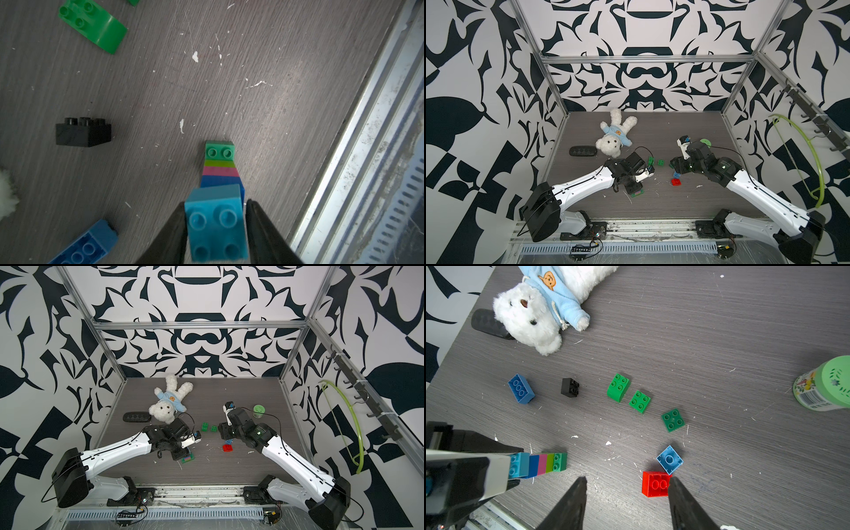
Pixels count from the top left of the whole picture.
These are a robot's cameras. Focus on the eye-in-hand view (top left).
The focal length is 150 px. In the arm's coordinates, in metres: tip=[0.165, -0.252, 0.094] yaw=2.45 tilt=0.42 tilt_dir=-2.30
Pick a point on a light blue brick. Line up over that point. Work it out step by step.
Light blue brick: at (216, 224)
Going straight down, the gripper lands at: (216, 210)
Gap right in the picture ≈ 0.000 m
Gap up in the picture ≈ 0.005 m (as if seen from straight overhead; perspective puts the point's pixel below the landing spot)
Picture right, in the arm's axes = (cos(yaw), sin(yaw)) = (cos(2.45), sin(2.45)) = (-0.770, 0.638)
Picture up, in the arm's axes = (-sin(yaw), cos(yaw)) = (-0.638, -0.770)
Move = gap right × picture right + gap up × picture up = 0.000 × (-0.770, 0.638) + 0.005 × (-0.638, -0.770) = (-0.003, -0.004) m
Target = tip + move = (0.165, -0.252) + (-0.003, -0.004) = (0.162, -0.256) m
Distance to move = √((-0.003)² + (-0.004)²) = 0.005 m
Lined up before moving (within 0.02 m)? 0.005 < 0.02, so yes
